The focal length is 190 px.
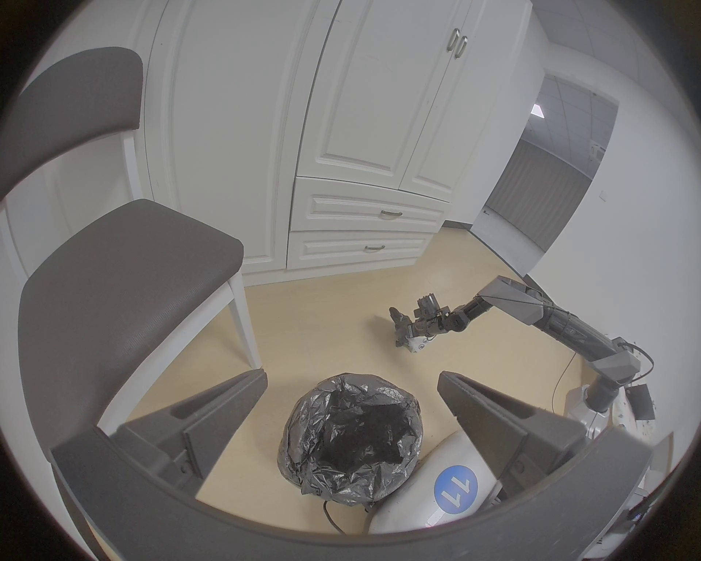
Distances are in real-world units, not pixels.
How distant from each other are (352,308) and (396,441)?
1.807 ft

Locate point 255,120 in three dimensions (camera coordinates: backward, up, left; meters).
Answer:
(-0.338, 0.385, 0.228)

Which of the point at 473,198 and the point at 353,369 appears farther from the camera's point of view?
the point at 473,198

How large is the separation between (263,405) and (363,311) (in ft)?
1.69

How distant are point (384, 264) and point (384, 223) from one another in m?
0.31

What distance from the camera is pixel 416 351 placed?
2.331ft

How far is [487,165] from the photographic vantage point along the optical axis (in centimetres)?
154.4

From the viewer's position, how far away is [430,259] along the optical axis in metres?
1.32

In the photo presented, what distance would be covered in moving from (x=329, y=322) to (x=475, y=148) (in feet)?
3.35

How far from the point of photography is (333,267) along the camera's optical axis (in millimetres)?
867

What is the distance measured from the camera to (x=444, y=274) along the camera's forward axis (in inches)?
48.12

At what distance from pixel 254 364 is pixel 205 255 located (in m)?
0.38

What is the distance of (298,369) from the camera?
552 millimetres

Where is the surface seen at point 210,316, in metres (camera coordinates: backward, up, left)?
(-0.234, -0.050, 0.203)

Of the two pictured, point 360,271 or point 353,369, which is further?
point 360,271

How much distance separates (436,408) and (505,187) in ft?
21.27

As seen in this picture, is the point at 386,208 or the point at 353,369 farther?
the point at 386,208

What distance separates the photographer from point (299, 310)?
71.4 cm

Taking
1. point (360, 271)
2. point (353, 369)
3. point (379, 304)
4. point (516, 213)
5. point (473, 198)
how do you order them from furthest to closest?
1. point (516, 213)
2. point (473, 198)
3. point (360, 271)
4. point (379, 304)
5. point (353, 369)

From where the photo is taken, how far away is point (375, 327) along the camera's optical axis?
0.75 m

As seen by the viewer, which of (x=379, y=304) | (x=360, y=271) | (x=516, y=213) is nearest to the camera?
(x=379, y=304)

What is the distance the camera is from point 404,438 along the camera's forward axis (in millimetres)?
277

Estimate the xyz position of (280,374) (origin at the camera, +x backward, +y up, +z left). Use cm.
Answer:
(-52.4, -28.5, 21.3)
